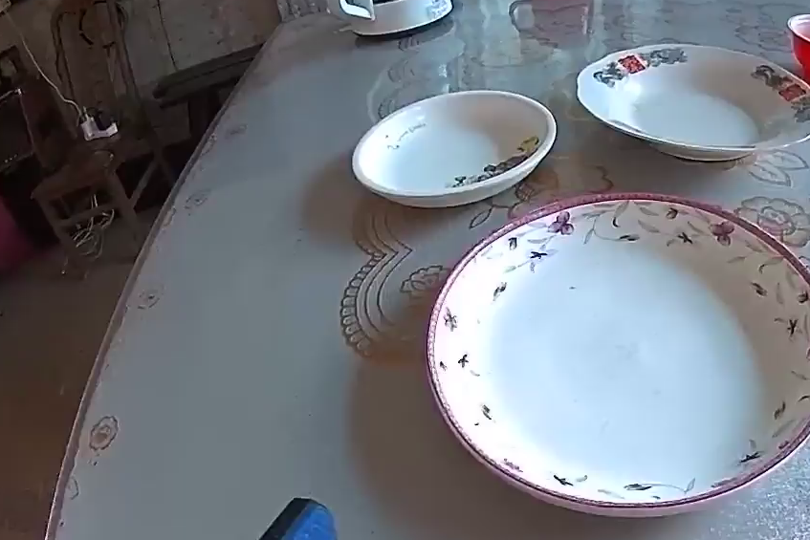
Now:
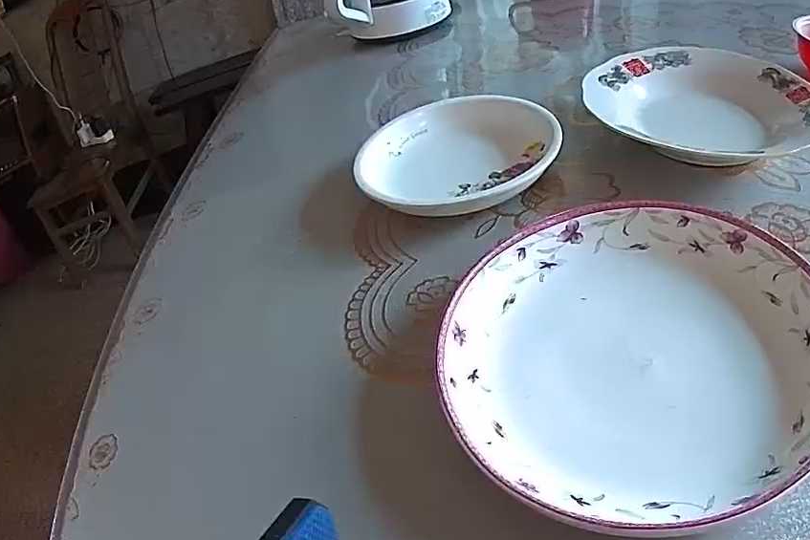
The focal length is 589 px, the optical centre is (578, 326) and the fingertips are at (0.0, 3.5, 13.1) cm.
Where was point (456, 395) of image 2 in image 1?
[446, 378]
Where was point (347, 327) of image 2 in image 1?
[343, 313]
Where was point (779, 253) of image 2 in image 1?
[767, 245]
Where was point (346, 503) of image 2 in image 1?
[342, 488]
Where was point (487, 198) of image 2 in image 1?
[481, 189]
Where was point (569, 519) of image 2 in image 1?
[553, 498]
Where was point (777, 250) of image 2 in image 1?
[765, 243]
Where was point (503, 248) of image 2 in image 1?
[495, 237]
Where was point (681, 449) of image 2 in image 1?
[664, 432]
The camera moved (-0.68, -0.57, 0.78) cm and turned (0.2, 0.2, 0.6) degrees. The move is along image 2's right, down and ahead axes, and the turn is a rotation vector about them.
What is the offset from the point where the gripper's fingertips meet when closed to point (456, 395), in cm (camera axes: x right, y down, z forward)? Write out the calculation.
Same point in image 1: (446, 378)
Lens distortion: too large to triangulate
Estimated depth ≈ 25.9 cm
Right of the camera ≈ -5.5 cm
Down from the camera ≈ 3.1 cm
From the fingertips = (right, down, depth) - fingertips = (-5.5, 3.1, 25.9) - (0.0, 3.5, 13.1) = (-5.5, -0.4, 12.8) cm
Is that point where the fingertips would close? no
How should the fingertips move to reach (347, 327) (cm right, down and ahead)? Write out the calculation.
Same point in image 1: (343, 313)
Lens distortion: small
Without the rotation = (343, 313) rotated by (-0.2, -0.2, -0.6) degrees = (341, 318)
Disparity in y = 318 - 327 = -9 px, too small to triangulate
Estimated depth ≈ 31.5 cm
Right of the camera ≈ -13.1 cm
Down from the camera ≈ 0.1 cm
From the fingertips = (right, down, depth) - fingertips = (-13.1, 0.1, 31.5) - (0.0, 3.5, 13.1) = (-13.1, -3.4, 18.4) cm
Is that point where the fingertips would close? no
